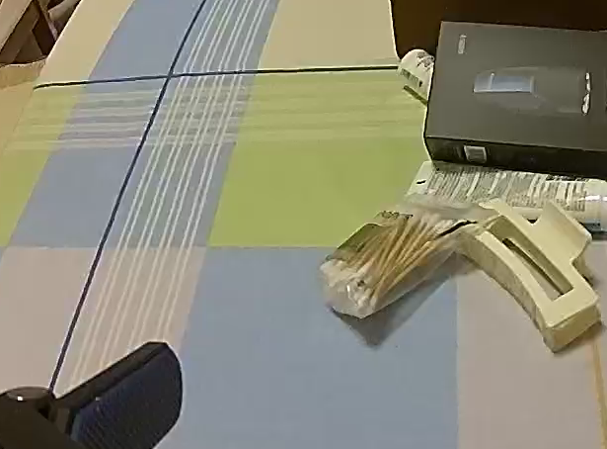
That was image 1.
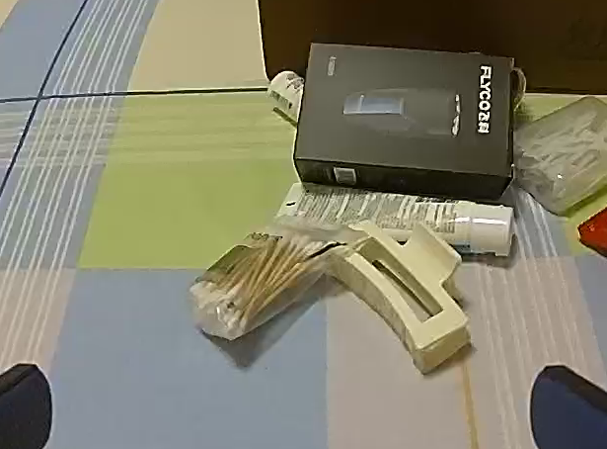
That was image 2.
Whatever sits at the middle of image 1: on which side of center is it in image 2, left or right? Left
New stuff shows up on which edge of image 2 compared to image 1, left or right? Right
